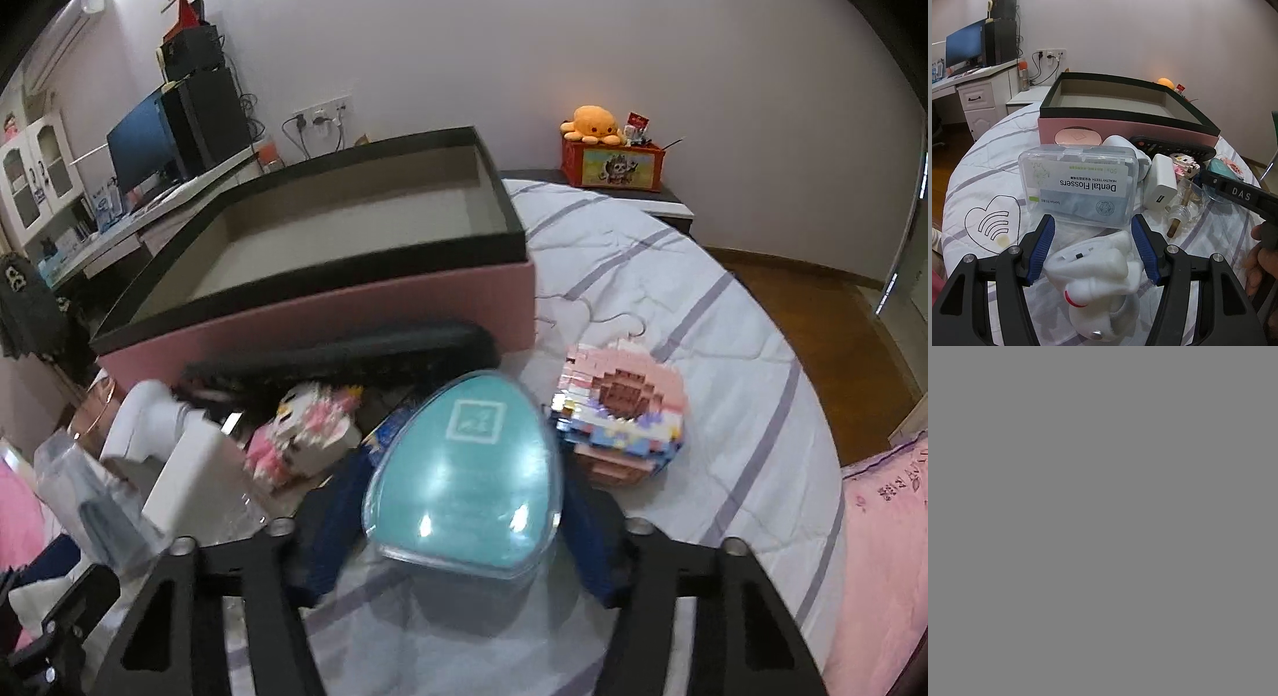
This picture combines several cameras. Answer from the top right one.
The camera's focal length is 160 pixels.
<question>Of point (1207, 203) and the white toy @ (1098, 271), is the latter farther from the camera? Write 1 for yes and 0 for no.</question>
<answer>0</answer>
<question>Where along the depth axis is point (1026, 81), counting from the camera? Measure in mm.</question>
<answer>1076mm</answer>
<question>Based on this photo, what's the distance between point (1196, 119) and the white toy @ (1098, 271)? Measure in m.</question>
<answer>0.318m</answer>
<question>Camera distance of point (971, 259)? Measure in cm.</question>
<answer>5.2cm</answer>
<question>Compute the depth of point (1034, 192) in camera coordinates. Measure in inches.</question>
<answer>4.7in</answer>
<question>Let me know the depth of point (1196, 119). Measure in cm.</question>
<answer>27.8cm</answer>
